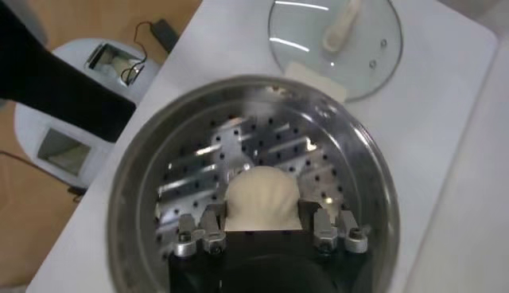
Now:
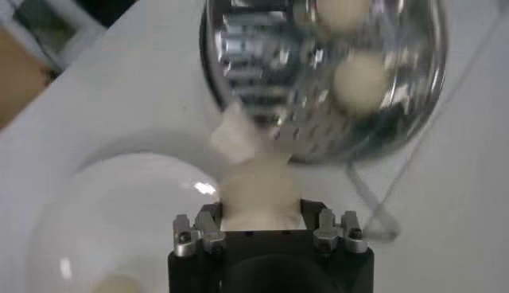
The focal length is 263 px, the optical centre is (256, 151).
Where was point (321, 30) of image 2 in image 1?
hidden
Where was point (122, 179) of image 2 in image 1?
out of view
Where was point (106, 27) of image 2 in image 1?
[112, 141]
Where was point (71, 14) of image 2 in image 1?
[82, 138]
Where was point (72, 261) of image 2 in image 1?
out of view
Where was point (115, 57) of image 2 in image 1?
[90, 227]
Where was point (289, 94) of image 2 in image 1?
hidden
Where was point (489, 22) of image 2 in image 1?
[484, 60]
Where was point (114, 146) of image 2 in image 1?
out of view
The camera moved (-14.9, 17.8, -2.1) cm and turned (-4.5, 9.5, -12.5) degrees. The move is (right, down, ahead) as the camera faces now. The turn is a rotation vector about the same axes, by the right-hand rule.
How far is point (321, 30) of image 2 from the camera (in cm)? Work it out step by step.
Match in image 1: hidden, so can't triangulate
Depth by eye ≈ 35.9 cm
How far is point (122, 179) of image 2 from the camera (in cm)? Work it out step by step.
Match in image 1: out of view, so can't triangulate
Depth by eye ≈ 40.6 cm
